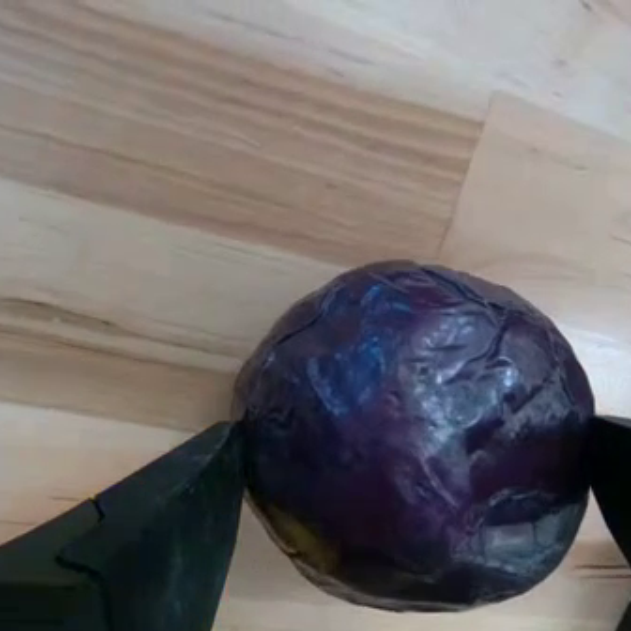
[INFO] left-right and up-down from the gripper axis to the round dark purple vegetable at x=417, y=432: 0.2 centimetres left, 1.2 centimetres up.
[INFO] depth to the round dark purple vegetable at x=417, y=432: 8.8 centimetres.
